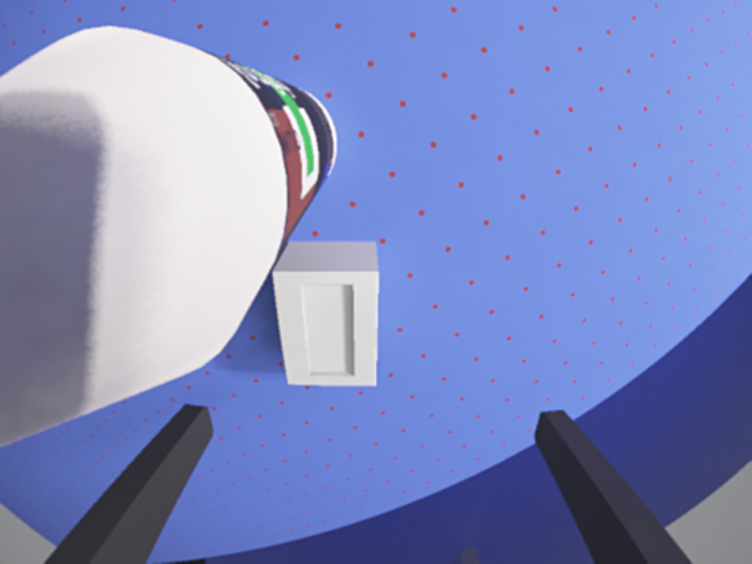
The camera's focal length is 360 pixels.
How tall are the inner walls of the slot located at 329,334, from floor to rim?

4 mm.

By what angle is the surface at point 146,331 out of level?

64 degrees.

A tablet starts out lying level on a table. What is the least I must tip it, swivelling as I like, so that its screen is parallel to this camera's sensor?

26 degrees.

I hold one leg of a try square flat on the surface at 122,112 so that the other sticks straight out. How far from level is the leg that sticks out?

26 degrees.

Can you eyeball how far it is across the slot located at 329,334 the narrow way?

23 mm.

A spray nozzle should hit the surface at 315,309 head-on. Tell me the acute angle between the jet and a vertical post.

0 degrees.

